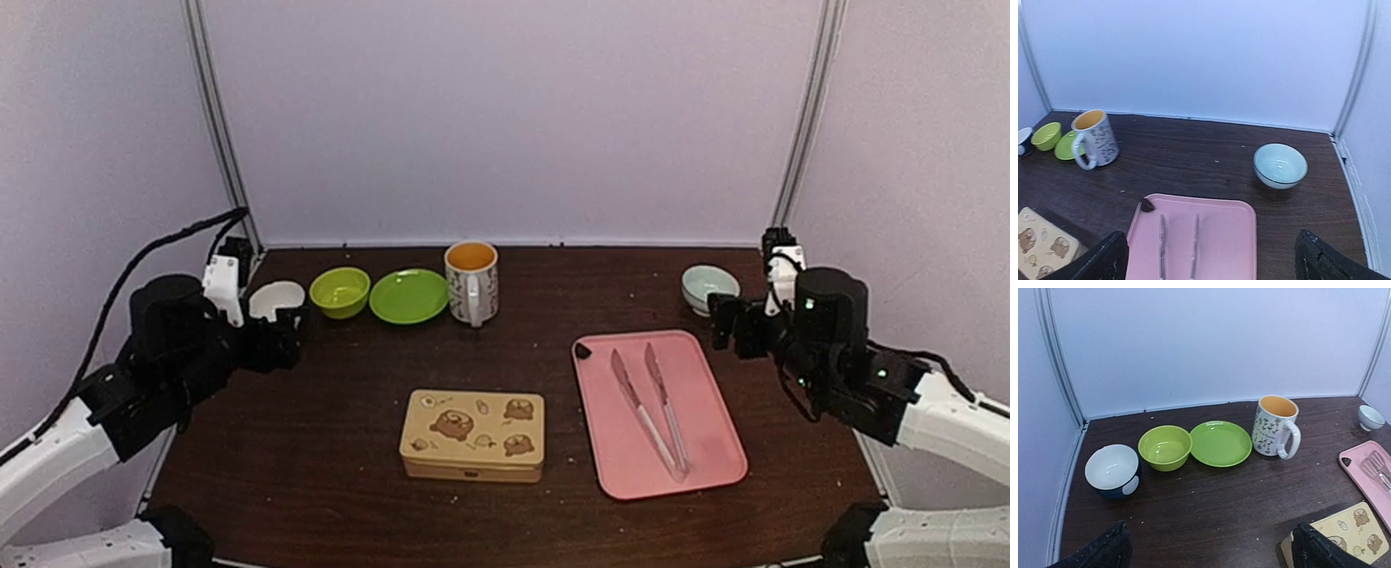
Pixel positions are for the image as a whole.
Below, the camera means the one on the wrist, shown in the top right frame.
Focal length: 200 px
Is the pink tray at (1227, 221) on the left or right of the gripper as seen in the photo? Right
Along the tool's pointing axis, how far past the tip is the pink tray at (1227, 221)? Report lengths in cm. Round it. About 19 cm
